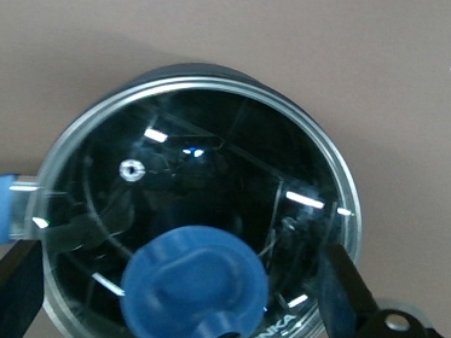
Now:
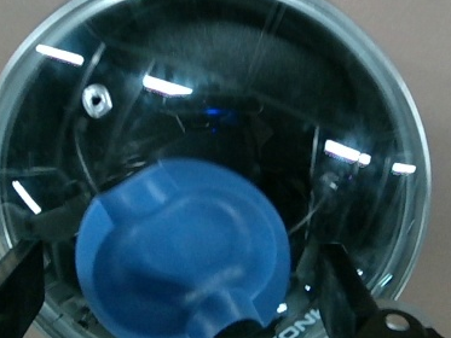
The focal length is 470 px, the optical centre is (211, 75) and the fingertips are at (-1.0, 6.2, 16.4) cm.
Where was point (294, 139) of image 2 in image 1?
[263, 190]
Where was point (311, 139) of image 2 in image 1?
[275, 190]
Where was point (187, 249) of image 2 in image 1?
[196, 284]
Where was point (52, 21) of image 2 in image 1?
[97, 108]
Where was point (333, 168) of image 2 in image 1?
[291, 214]
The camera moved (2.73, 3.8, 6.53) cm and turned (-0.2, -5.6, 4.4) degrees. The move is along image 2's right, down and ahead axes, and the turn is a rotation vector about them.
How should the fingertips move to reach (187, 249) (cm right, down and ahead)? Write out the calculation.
Match in image 1: (196, 284)
Lens distortion: small
Corrected for the turn = (196, 284) rotated by (0.2, 5.6, -4.4) degrees = (258, 281)
Parallax in x = 258 − 187 = 71 px
Pixels from centre = 258 − 211 = 47 px
Depth = (focal length × move right − pixels from centre × move ahead) ÷ parallax = (470 × 2.73 − 47 × 6.53) ÷ 71 = (1283.1 − 306.91) ÷ 71 = 976.19 ÷ 71 = 13.7 cm
Right of the camera = (x − centre x) × depth ÷ focal length = (187 − 211) × 13.7 ÷ 470 = -0.7 cm
Down from the camera = (y − centre y) × depth ÷ focal length = (249 − 75) × 13.7 ÷ 470 = 5.1 cm
Offset = (right, down, depth) − fingertips = (-0.7, 5.1, 13.7) − (-1.0, 6.2, 16.4) = (0.3, -1.1, -2.7) cm
Would the fingertips close on that exact spot? maybe
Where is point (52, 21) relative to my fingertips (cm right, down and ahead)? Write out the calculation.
Match in image 1: (97, 108)
Lens distortion: small
Corrected for the turn = (97, 108) rotated by (0.2, 5.6, -4.4) degrees = (147, 113)
Parallax in x = 147 − 52 = 95 px
Pixels from centre = 147 − 211 = -64 px
Depth = (focal length × move right − pixels from centre × move ahead) ÷ parallax = (470 × 2.73 − (-64) × 6.53) ÷ 95 = (1283.1 − (-417.92)) ÷ 95 = 1701.02 ÷ 95 = 17.9 cm
Right of the camera = (x − centre x) × depth ÷ focal length = (52 − 211) × 17.9 ÷ 470 = -6.1 cm
Down from the camera = (y − centre y) × depth ÷ focal length = (21 − 75) × 17.9 ÷ 470 = -2.1 cm
Offset = (right, down, depth) − fingertips = (-6.1, -2.1, 17.9) − (-1.0, 6.2, 16.4) = (-5.1, -8.3, 1.5) cm
Would the fingertips close on that exact spot? no
